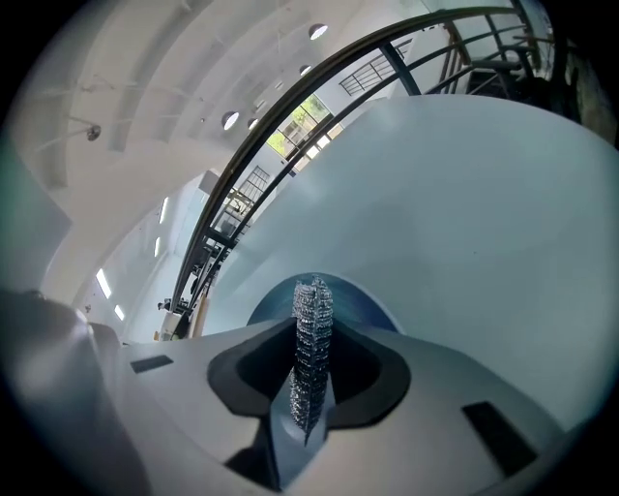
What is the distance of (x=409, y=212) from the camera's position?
155 millimetres

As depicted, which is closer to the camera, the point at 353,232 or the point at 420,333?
the point at 420,333

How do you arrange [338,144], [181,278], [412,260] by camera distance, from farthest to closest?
1. [181,278]
2. [338,144]
3. [412,260]

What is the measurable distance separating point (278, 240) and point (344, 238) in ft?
0.739

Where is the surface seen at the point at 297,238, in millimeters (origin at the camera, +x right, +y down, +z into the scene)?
(-35, -15, 321)

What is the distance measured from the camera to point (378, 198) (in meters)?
0.204

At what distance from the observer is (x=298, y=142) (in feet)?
18.663

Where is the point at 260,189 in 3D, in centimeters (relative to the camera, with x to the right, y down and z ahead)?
(-199.2, -213.7, 519.2)

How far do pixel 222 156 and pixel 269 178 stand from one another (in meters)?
2.198

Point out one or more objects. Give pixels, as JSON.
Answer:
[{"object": "scrubber", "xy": [309, 340]}]

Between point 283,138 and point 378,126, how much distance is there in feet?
22.279

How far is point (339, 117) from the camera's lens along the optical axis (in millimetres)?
542

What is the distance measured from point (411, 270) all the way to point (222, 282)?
75.9cm

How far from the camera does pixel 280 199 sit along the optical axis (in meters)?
0.577

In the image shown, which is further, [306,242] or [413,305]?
[306,242]

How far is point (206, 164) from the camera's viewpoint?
350.8cm

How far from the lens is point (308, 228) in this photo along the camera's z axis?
0.310 meters

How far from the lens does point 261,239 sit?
1.637 feet
